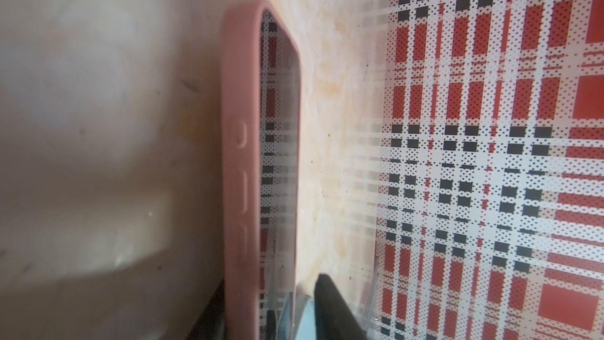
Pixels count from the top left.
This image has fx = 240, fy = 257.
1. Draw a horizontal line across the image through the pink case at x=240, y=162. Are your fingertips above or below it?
below
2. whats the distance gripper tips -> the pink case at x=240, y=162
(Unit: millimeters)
60 mm
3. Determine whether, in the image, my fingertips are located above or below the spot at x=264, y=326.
above
